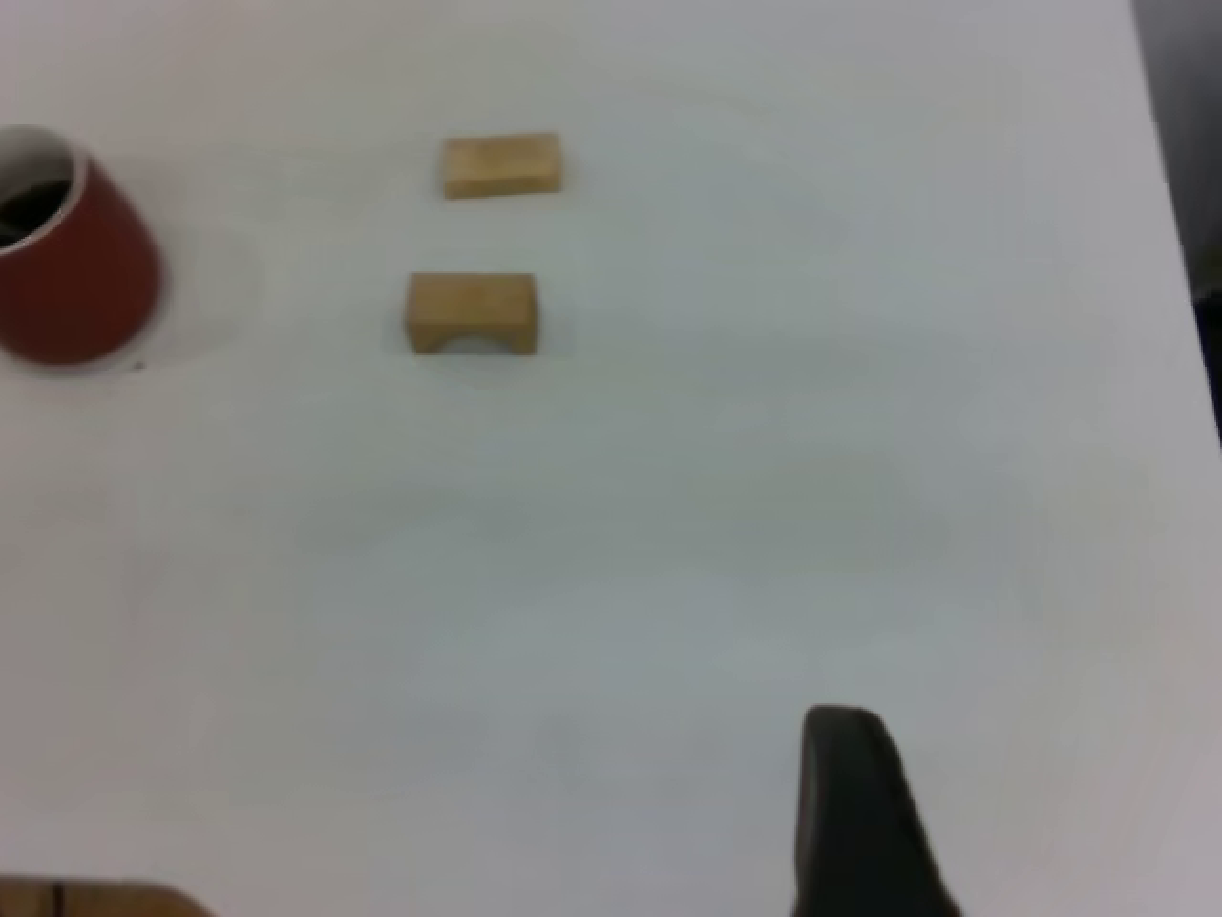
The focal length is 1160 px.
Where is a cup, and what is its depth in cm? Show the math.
Location: (67, 268)
Edges: (82, 148), (82, 363)
Span in the image = 363 - 148 = 215 px
Real span ~ 10.7 cm
Distance from the camera = focal length * real span / span in the image = 1160 * 10.7 / 215 = 57.7 cm
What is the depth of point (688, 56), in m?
0.675
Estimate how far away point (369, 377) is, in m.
0.580
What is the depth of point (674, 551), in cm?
52.8
